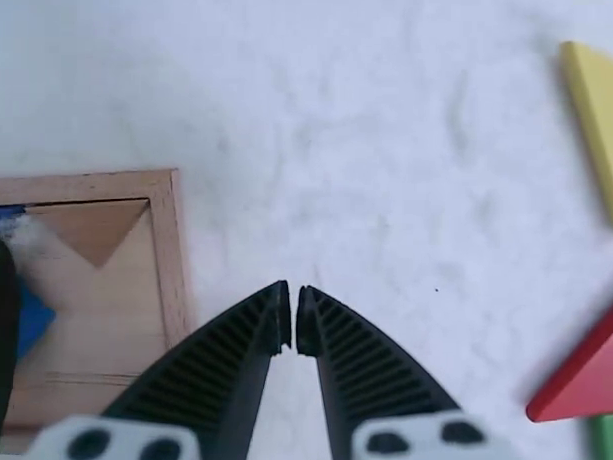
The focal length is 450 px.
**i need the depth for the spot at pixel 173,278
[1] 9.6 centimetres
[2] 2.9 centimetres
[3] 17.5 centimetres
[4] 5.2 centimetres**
[3] 17.5 centimetres

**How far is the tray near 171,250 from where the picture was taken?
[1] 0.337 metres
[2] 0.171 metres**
[2] 0.171 metres

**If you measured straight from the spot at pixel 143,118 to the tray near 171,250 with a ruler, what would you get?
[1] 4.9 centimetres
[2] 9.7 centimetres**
[1] 4.9 centimetres

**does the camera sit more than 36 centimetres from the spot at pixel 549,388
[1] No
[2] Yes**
[1] No

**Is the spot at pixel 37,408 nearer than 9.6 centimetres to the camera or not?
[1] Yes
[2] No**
[2] No

